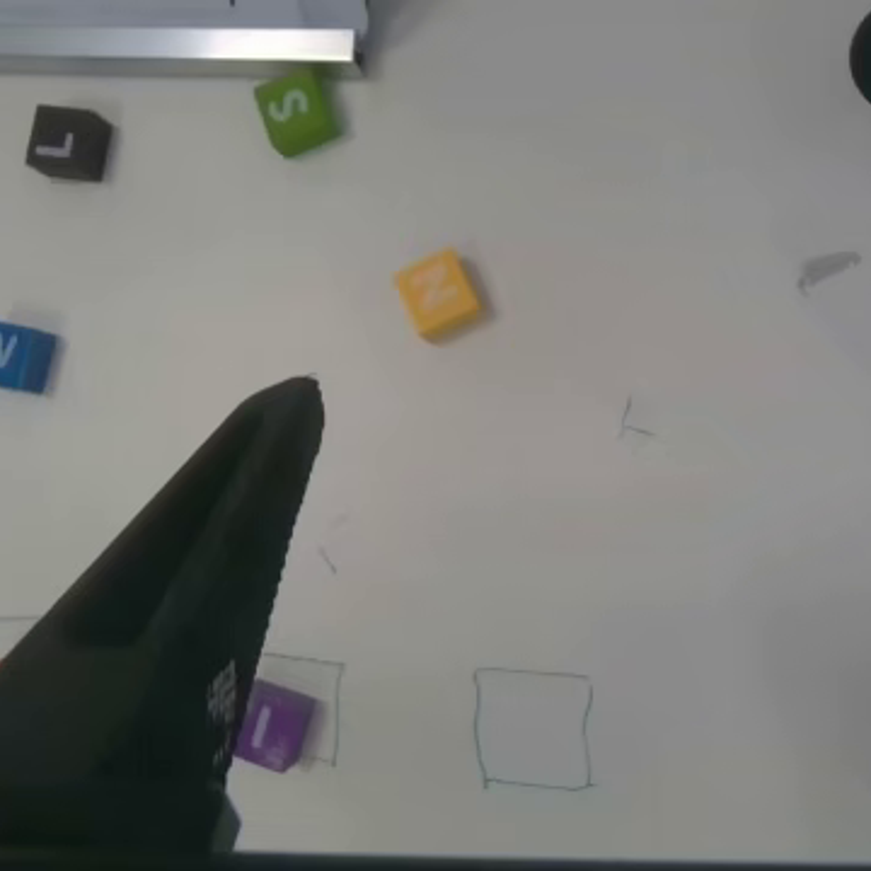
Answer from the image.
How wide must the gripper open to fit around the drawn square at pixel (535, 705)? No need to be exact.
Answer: 5 centimeters
